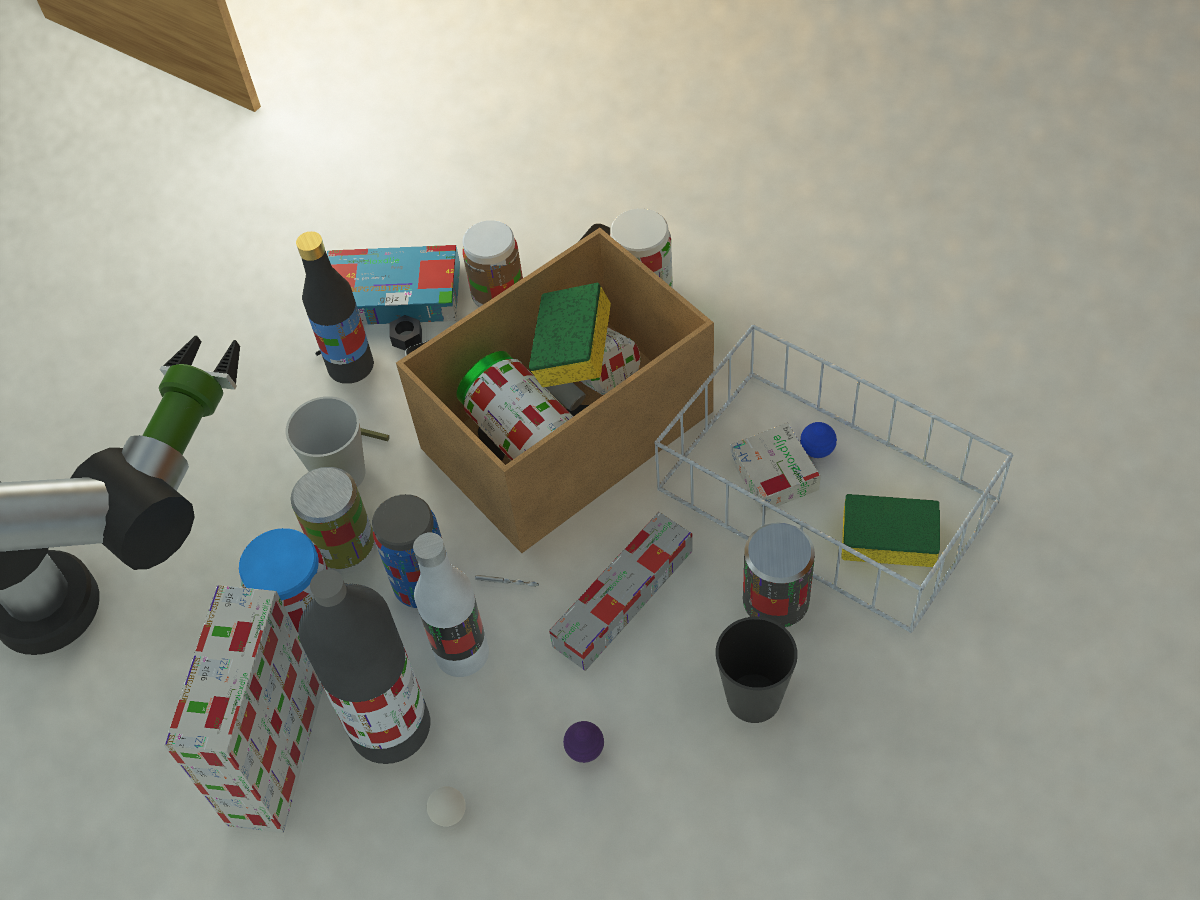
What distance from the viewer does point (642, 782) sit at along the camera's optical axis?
4.916 ft

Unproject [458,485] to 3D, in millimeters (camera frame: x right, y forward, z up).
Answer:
(-168, 1716, -42)

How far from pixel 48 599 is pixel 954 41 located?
1460 mm

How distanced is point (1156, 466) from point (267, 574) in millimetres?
1015

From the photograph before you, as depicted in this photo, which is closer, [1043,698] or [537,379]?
[1043,698]

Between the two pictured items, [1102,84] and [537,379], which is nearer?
[537,379]

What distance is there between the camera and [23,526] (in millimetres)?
1442

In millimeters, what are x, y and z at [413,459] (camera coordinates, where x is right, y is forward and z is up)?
(-226, 1750, -12)

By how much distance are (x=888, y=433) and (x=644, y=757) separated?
0.486m

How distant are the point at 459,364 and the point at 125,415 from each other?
17.91 inches

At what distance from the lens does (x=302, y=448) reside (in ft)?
5.580

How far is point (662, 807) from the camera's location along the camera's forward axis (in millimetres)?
1482

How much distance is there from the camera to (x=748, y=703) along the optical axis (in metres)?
1.473

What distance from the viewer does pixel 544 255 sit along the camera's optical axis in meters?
1.925

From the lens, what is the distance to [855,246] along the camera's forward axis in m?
1.899

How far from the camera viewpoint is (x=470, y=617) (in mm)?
1496

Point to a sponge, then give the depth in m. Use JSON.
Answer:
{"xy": [570, 335], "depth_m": 1.630}

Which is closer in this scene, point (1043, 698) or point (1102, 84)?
point (1043, 698)
